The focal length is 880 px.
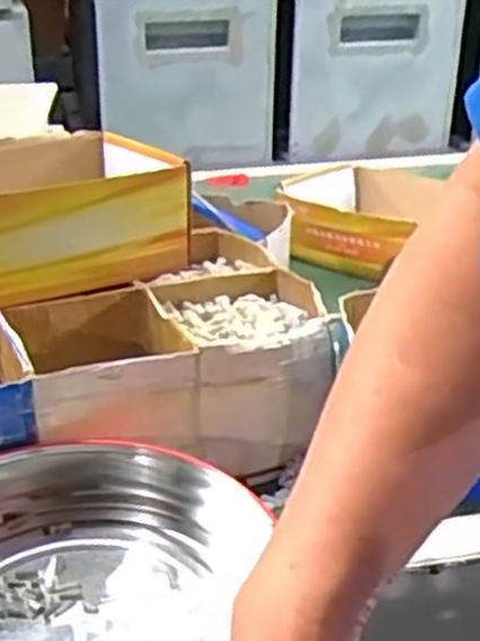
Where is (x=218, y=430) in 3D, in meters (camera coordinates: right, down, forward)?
(-0.016, 0.082, 0.654)

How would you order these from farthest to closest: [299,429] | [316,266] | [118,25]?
1. [118,25]
2. [316,266]
3. [299,429]

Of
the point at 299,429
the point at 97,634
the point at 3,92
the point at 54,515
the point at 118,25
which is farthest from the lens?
the point at 118,25

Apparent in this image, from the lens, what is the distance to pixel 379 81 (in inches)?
64.30

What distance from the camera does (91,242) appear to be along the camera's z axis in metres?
0.705

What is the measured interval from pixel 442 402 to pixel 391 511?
4.1cm

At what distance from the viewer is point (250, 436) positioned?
66.6cm

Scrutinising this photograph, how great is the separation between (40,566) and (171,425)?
140mm

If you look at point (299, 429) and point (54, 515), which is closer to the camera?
point (54, 515)

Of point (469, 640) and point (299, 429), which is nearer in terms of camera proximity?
point (469, 640)

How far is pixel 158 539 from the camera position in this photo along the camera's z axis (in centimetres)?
57.7

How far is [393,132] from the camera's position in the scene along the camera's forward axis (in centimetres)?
168.1

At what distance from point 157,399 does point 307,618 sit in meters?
0.357

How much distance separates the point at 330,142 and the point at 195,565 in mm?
1212

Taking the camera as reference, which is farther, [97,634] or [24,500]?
[24,500]

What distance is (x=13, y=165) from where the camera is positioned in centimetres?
80.8

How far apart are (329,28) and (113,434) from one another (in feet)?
3.805

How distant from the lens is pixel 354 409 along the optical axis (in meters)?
0.309

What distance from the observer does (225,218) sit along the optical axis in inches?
40.81

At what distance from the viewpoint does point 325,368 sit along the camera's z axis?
672mm

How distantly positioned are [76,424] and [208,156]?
108.6cm

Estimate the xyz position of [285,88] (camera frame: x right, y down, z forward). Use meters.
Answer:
(0.080, -0.410, 1.607)

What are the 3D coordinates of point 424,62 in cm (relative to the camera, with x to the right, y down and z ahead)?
(32.9, -46.1, 164.3)
